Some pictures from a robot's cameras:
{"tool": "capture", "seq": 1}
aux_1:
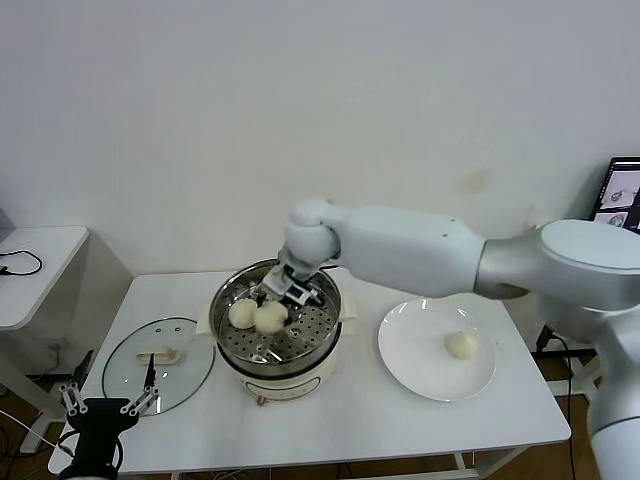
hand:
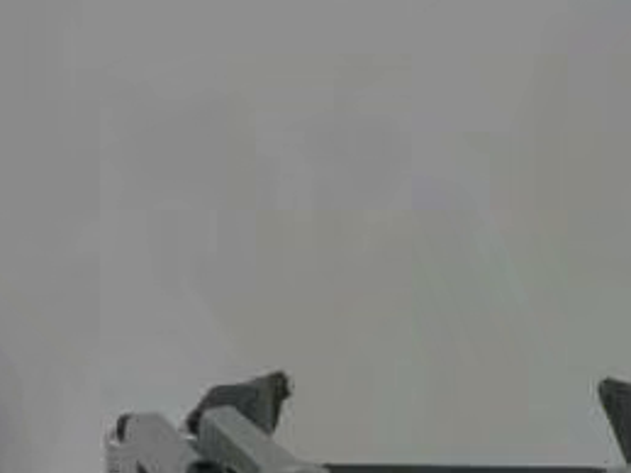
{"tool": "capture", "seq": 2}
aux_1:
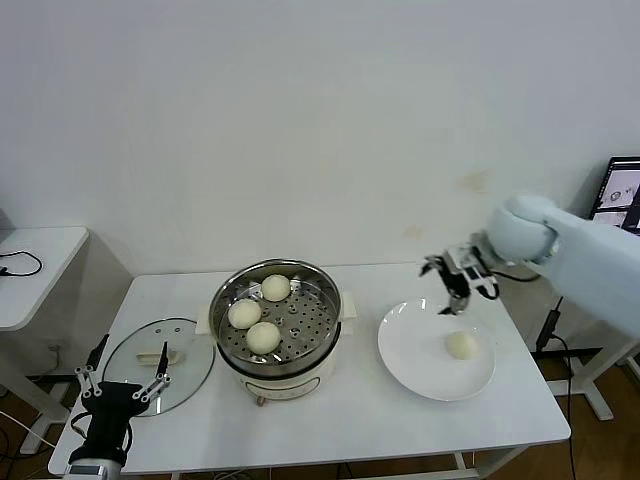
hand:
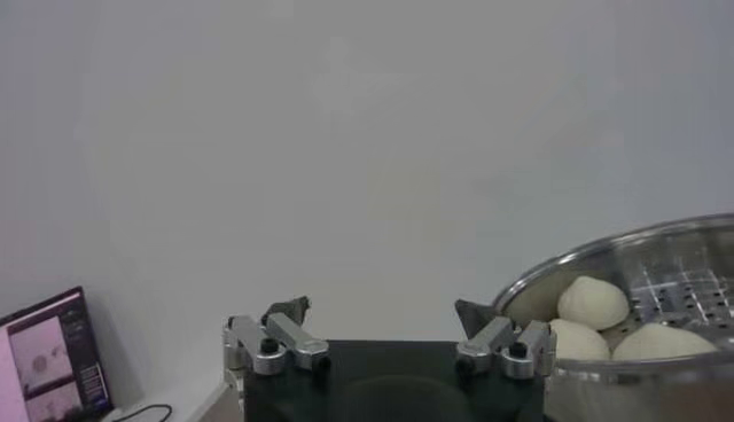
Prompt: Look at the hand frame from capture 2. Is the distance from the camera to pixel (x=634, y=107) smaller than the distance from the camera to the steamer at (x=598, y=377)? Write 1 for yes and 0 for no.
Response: 0

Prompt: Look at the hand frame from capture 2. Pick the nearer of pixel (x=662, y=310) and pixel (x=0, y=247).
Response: Pixel (x=662, y=310)

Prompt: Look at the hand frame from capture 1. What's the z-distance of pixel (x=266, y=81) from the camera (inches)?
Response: Approximately 28.2 inches

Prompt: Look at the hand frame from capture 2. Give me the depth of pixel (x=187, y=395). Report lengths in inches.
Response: Approximately 25.1 inches

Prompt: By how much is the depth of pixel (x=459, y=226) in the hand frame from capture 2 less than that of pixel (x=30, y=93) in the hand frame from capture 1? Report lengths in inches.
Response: 4.1 inches

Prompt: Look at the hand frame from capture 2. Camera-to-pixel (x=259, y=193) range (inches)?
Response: Approximately 27.4 inches

